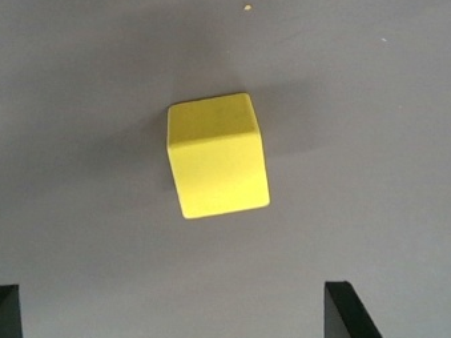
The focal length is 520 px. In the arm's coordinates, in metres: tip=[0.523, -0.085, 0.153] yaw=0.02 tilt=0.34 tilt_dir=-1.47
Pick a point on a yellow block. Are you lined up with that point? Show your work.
Yellow block: pixel (217, 156)
Where the gripper would land: (178, 88)
Offset right in the picture: about 0.020 m
Offset up in the picture: about -0.016 m
Picture right, in the arm's axes = (cos(yaw), sin(yaw)) = (cos(0.02), sin(0.02)) = (1.000, 0.020)
Picture up, in the arm's axes = (-sin(yaw), cos(yaw)) = (-0.020, 1.000)
Move = offset right * picture right + offset up * picture up = 0.020 * (1.000, 0.020) + (-0.016) * (-0.020, 1.000) = (0.020, -0.016) m
New position = tip + move = (0.523, -0.085) + (0.020, -0.016) = (0.543, -0.101) m
Length of the move = sqrt(0.020^2 + (-0.016)^2) = 0.026 m
Lined up (within 0.02 m)? 0.026 >= 0.02, so no
